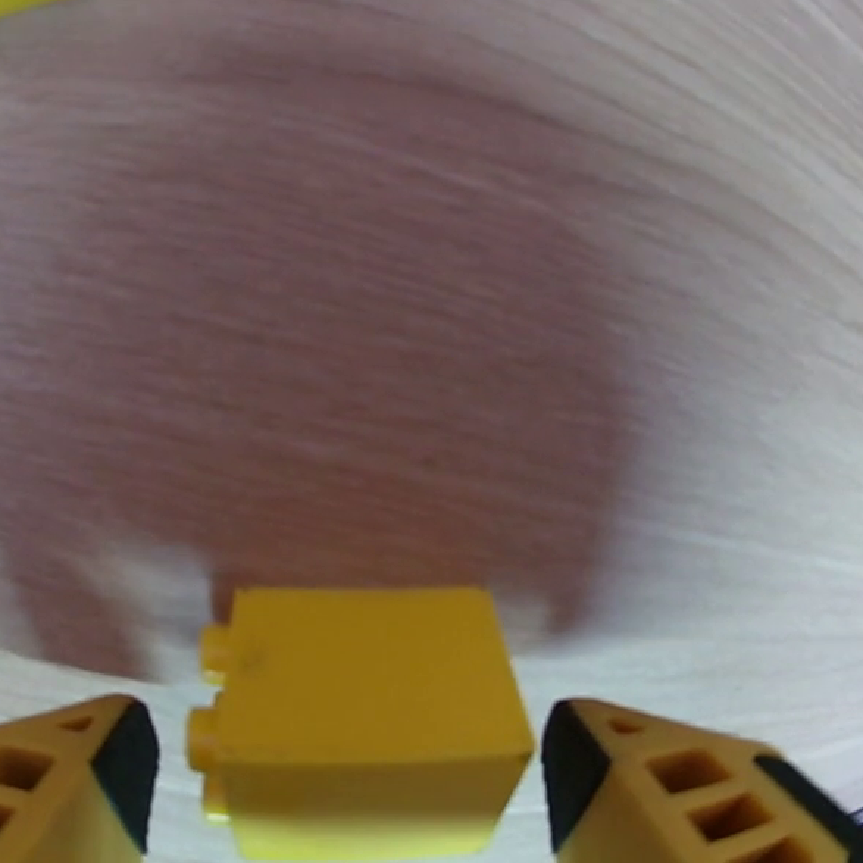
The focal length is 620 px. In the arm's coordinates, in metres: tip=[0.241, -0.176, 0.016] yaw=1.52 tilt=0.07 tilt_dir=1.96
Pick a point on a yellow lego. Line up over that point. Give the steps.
Yellow lego: at (366, 734)
Going straight down, the gripper lands at: (360, 731)
Gap right in the picture: about -0.001 m
Gap up in the picture: about 0.022 m
Picture right, in the arm's axes = (cos(yaw), sin(yaw)) = (cos(1.52), sin(1.52)) = (0.051, 0.999)
Picture up, in the arm's axes = (-sin(yaw), cos(yaw)) = (-0.999, 0.051)
Move = gap right * picture right + gap up * picture up = -0.001 * (0.051, 0.999) + 0.022 * (-0.999, 0.051) = (-0.022, 0.000) m
New position = tip + move = (0.241, -0.176) + (-0.022, 0.000) = (0.219, -0.176) m
Length of the move = sqrt((-0.022)^2 + 0.000^2) = 0.022 m
Lined up before the move (within 0.02 m)? 0.022 >= 0.02, so no
